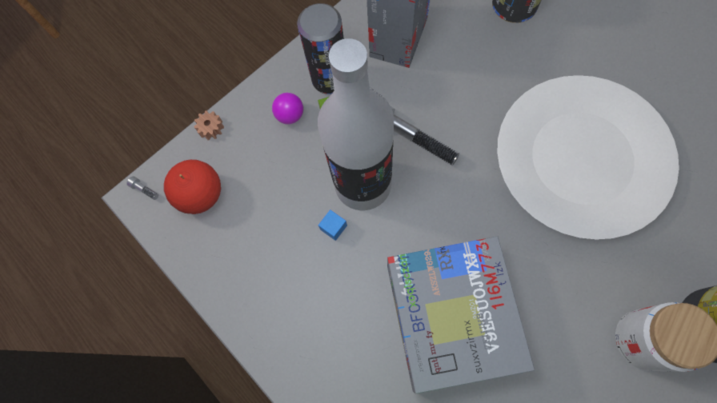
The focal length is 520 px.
<question>The box at column 458, row 315 and the ball at column 287, row 108: which is further from the camera?</question>
<answer>ball</answer>
<question>Can you tell if pixel column 91, row 393 is more than 2 m away from the camera? Answer yes or no.</question>
<answer>no</answer>
<question>ok so pixel column 404, row 136 and pixel column 651, row 325, which one is further away from the camera in this shot</question>
<answer>pixel column 404, row 136</answer>
<question>If I drew a straight line from the plate at column 587, row 157 to the ball at column 287, row 108, how long would it be, in metres? Digits only.</question>
<answer>0.400</answer>
<question>Which one is deeper in the image, pixel column 402, row 303 or the plate at column 587, row 157?</question>
<answer>plate at column 587, row 157</answer>
<question>Of pixel column 339, row 58 and pixel column 570, row 285, which one is farther from the camera?</question>
<answer>pixel column 570, row 285</answer>
